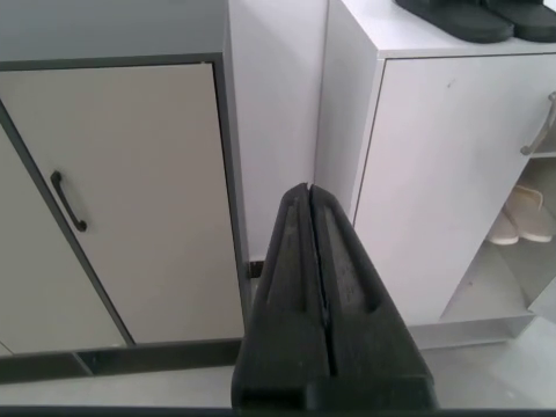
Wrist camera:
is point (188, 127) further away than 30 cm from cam Yes
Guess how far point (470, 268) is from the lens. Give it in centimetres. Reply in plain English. Estimated at 92.2 cm.
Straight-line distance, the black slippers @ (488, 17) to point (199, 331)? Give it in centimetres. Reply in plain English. Around 70.5 cm, point to point.
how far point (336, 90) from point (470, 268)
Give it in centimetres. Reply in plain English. Straight line: 59.3 cm.
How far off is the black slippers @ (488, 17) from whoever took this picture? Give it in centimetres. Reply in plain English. It's about 43.3 cm away.
